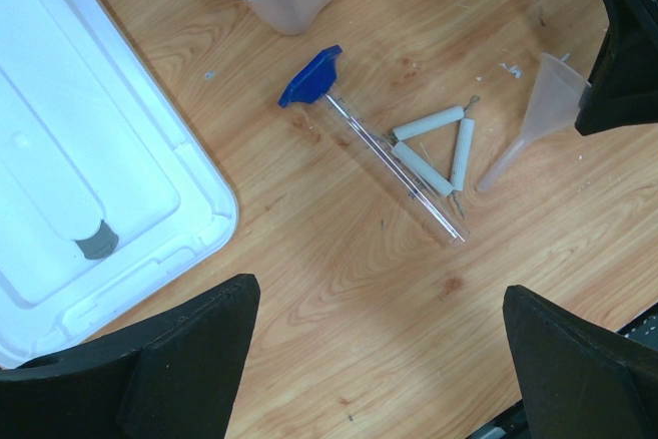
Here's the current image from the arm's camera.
If your eyes travel up the frame, which of the white lid at (49, 190) or the blue cap at (313, 79) is the final one they meet? Answer in JSON.
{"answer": "the blue cap"}
When passing the blue cap at (313, 79) over to the triangle at (441, 150), does the object travel leftward in the photo? Answer in JSON.
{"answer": "no"}
Suppose the robot is aiming for the blue cap at (313, 79) but is positioned above the white lid at (49, 190) by mistake. To fix this, should it move right or left? Answer in JSON.
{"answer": "right"}
If x were measured leftward from the right edge, which of the triangle at (441, 150) and the image centre would have the higher x, the centre or the object? Answer in JSON.
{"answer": "the centre"}
Swinging the camera left or right would put the white lid at (49, 190) farther from the centre of view. Which is it? Answer in JSON.
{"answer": "right"}
